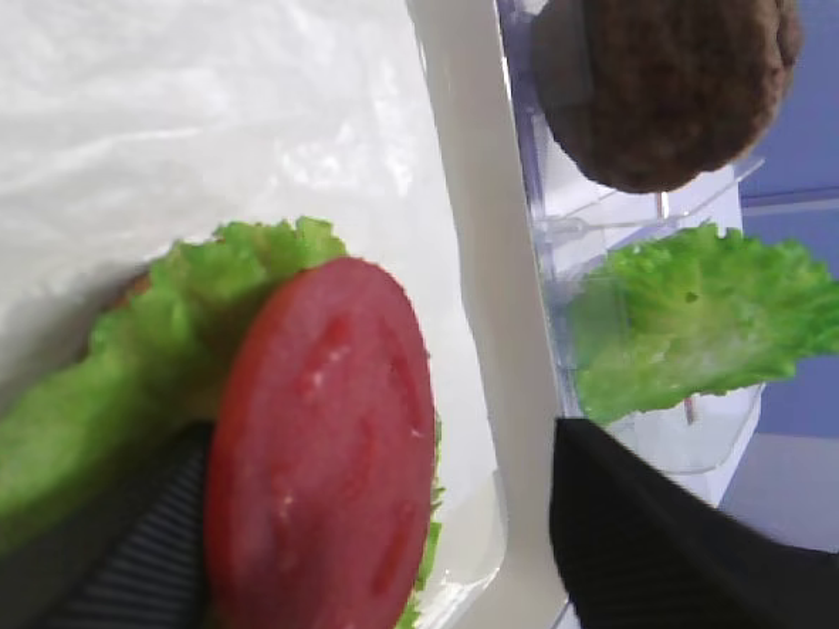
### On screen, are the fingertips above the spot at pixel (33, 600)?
Yes.

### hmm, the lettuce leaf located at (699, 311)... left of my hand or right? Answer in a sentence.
Pretty sure it's right.

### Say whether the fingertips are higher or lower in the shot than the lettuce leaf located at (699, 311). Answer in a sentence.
The fingertips are lower in the shot.

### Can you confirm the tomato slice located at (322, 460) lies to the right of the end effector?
no

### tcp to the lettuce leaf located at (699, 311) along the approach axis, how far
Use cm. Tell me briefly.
Close to 15.7 cm.

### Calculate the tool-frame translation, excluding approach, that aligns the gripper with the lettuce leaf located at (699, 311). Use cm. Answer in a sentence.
You'd move 12.6 cm right and 3.3 cm down.

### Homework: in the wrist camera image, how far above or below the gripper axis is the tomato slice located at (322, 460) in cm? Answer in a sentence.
Offset is 0.3 cm up.

